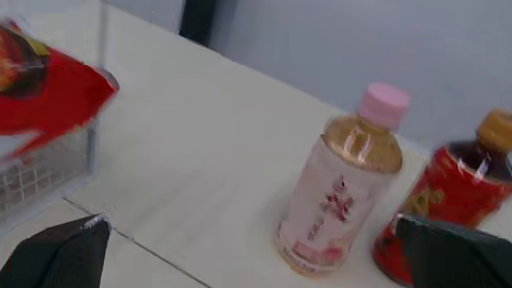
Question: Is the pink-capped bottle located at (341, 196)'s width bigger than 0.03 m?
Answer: Yes

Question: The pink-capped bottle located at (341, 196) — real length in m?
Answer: 0.161 m end to end.

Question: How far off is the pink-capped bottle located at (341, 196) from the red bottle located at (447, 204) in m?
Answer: About 0.085 m apart.

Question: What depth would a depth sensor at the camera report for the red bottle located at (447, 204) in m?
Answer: Depth: 0.310 m.

